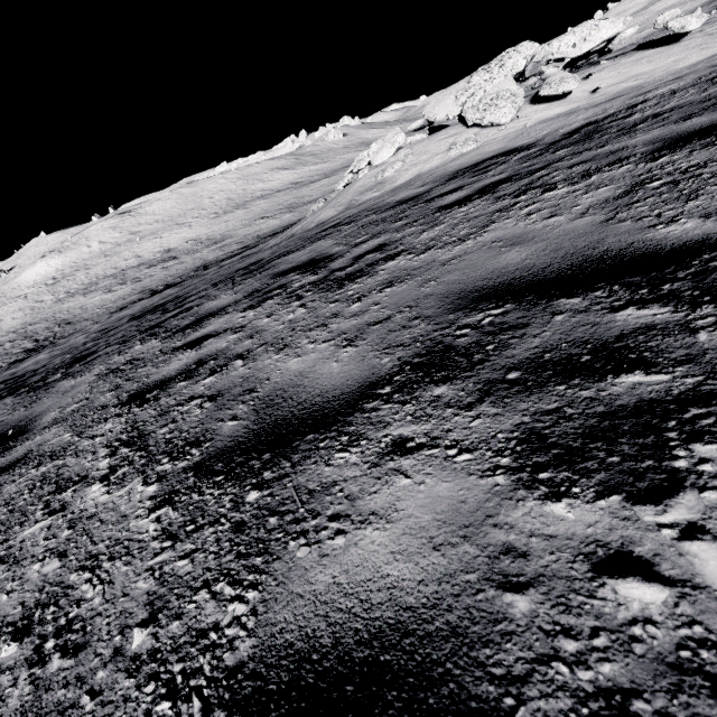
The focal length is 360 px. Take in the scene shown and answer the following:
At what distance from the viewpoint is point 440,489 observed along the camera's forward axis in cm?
108

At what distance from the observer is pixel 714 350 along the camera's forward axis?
1093 mm

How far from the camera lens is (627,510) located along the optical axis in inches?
32.0

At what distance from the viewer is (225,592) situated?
1093 millimetres

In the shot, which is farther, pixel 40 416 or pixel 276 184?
pixel 276 184

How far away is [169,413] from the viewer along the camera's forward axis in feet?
8.48

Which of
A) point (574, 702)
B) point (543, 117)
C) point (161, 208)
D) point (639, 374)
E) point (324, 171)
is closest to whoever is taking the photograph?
point (574, 702)

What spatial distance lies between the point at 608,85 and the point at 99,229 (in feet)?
263

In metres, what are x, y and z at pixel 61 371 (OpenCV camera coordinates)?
(-6.05, 0.26, 7.29)

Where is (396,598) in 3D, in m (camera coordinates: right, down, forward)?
(0.09, 0.58, 0.87)

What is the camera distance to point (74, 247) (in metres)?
60.6

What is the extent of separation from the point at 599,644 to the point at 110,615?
143 centimetres

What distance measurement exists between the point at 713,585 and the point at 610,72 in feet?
39.3

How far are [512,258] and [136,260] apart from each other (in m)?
56.9

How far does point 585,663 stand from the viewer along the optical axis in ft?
2.07

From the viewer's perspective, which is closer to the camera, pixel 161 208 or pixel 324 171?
pixel 324 171

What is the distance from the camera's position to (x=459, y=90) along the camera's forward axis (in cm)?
982

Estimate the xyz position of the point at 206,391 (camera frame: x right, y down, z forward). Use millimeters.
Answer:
(-1126, 245, 2660)

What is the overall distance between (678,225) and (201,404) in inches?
117

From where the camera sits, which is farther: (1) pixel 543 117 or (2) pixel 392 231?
(1) pixel 543 117

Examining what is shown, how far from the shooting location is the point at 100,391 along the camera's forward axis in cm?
414

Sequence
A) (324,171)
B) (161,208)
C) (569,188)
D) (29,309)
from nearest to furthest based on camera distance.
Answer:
(569,188) → (29,309) → (324,171) → (161,208)

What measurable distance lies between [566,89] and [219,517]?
1040cm
